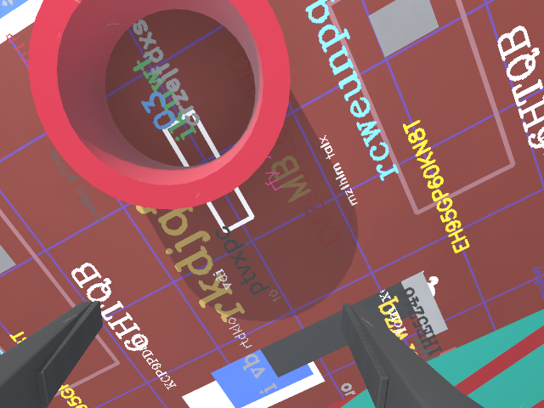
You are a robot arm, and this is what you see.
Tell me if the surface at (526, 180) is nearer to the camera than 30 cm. Yes
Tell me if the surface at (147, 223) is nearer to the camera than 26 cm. Yes
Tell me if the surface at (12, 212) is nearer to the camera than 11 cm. No
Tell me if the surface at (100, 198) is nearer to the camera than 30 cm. Yes
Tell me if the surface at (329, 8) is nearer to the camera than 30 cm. Yes
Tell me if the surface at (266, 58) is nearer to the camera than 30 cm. Yes
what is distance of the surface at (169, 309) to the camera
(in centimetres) ~20 cm
